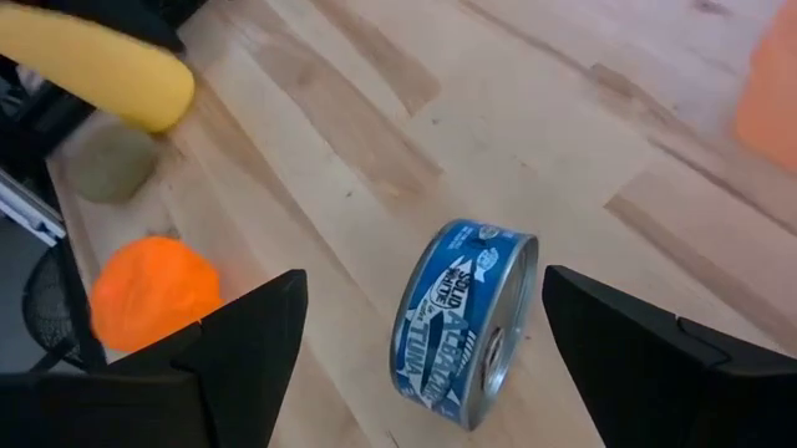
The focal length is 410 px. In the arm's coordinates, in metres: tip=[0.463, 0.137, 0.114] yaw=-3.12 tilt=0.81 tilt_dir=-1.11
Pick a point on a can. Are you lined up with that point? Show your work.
Can: at (461, 316)
Where the gripper would land if lowered vertically: (468, 306)
Gap right in the image ~ -0.002 m
Gap up in the image ~ -0.003 m
Image right, in the arm's axes = (cos(yaw), sin(yaw)) = (cos(-3.12), sin(-3.12)) = (-1.000, -0.022)
Image up, in the arm's axes = (-sin(yaw), cos(yaw)) = (0.022, -1.000)
Move = gap right * image right + gap up * image up = -0.002 * (-1.000, -0.022) + (-0.003) * (0.022, -1.000) = (0.002, 0.003) m
Target = tip + move = (0.463, 0.137) + (0.002, 0.003) = (0.465, 0.140) m
Length of the move = sqrt(0.002**2 + 0.003**2) = 0.004 m
Lined up (within 0.02 m)? 0.004 < 0.02, so yes
